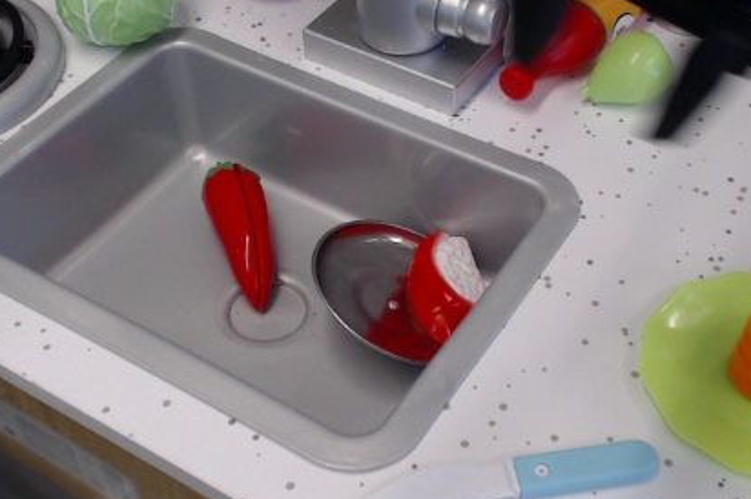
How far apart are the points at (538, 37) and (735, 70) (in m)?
0.073
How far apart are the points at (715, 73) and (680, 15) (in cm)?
2.0
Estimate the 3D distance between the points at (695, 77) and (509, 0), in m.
0.062
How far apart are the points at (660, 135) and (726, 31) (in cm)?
4.7
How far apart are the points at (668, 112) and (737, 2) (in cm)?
4.1
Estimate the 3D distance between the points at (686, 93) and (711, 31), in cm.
2.4
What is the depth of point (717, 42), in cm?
30.6
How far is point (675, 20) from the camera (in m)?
0.322
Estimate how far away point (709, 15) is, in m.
0.311
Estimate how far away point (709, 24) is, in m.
0.309
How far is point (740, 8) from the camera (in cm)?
30.6
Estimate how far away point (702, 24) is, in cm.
30.8
